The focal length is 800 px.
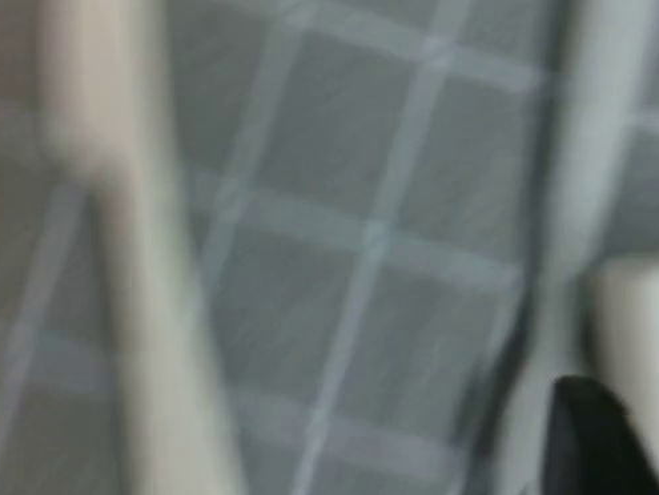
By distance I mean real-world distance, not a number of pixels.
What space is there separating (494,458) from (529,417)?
1.5 centimetres

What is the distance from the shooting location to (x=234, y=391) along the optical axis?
226mm

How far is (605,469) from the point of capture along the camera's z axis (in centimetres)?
8.5

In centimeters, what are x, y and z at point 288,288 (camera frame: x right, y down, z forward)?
(-1.2, 1.1, 22.4)

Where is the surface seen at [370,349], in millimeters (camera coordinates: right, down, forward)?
(12, 29, 225)

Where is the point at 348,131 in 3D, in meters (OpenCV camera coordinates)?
(0.005, -0.032, 0.221)

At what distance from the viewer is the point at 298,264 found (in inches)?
8.81

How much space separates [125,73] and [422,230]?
0.303 feet

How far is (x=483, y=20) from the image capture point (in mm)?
221

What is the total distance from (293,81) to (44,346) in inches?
3.95

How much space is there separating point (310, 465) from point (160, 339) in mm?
55

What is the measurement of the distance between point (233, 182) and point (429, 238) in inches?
2.22

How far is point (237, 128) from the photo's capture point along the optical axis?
0.221 meters

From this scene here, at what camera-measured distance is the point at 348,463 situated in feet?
0.745

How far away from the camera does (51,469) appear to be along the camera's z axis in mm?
227

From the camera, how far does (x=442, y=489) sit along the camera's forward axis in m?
0.228

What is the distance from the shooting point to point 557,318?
22.5 centimetres

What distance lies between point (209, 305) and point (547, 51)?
0.117 metres
